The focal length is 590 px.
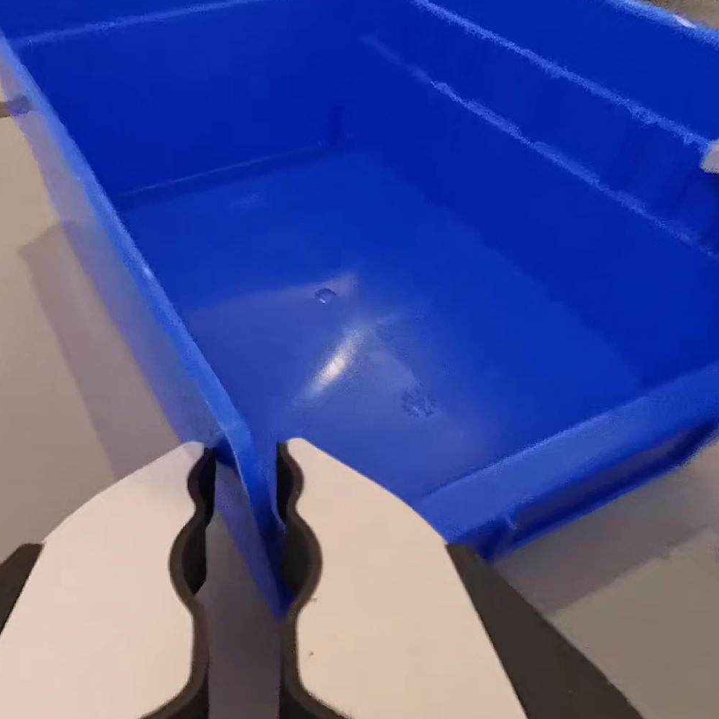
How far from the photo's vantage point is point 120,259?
141 mm

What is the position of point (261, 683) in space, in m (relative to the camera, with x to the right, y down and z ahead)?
(-0.029, 0.096, 0.155)

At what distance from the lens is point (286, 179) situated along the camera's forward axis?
0.36 m

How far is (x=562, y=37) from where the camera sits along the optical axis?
0.28 m

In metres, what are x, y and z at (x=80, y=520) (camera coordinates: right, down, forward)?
(-0.047, 0.027, 0.088)

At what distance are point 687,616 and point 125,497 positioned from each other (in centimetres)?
18.2

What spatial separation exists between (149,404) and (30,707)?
0.18m

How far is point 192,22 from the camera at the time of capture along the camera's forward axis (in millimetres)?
315

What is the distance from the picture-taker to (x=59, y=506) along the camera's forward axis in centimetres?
18.9

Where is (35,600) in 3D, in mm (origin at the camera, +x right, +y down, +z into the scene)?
(-46, 33, 71)

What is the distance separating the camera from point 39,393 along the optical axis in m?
0.23

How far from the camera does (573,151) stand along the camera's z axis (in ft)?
0.92

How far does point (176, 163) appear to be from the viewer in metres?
0.34

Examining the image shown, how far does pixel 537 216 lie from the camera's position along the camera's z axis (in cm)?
30.0
